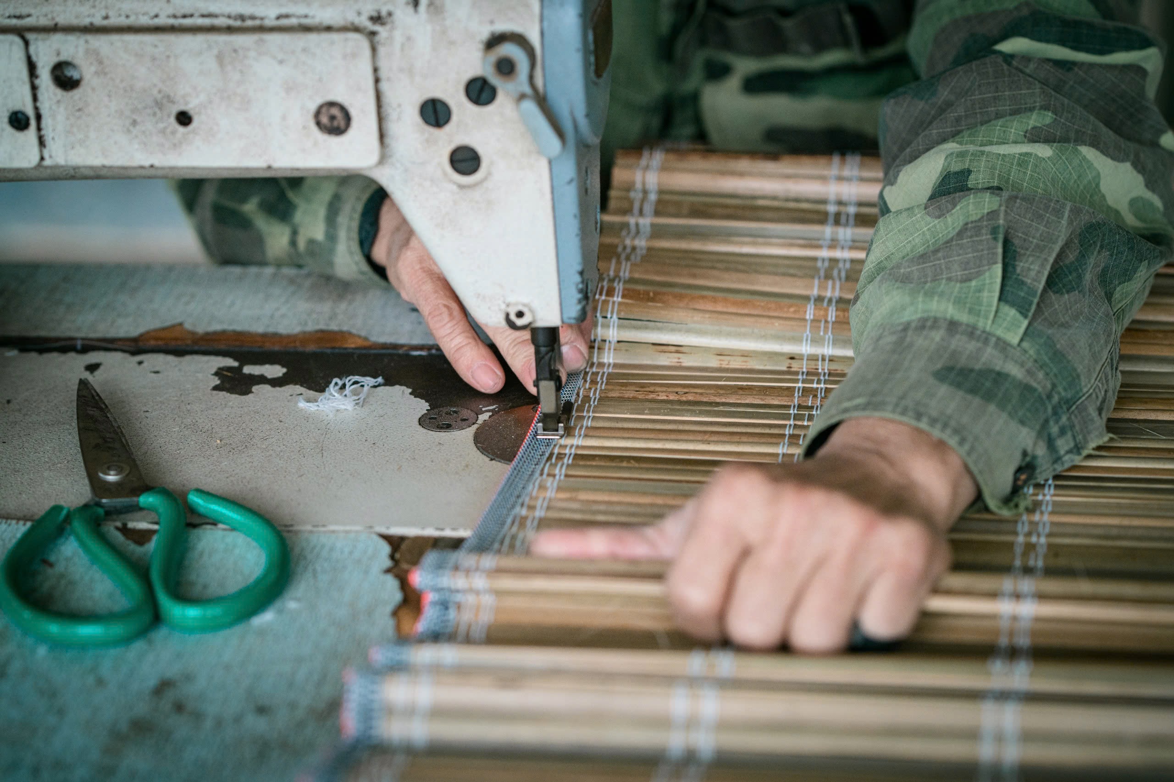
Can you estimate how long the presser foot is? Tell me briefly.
The actual length of the presser foot is close to 6.5 cm.
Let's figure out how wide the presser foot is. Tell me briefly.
The breadth of the presser foot is about 1.6 cm.
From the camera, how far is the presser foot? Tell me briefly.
Looking through the camera, the presser foot is about 90.4 cm away.
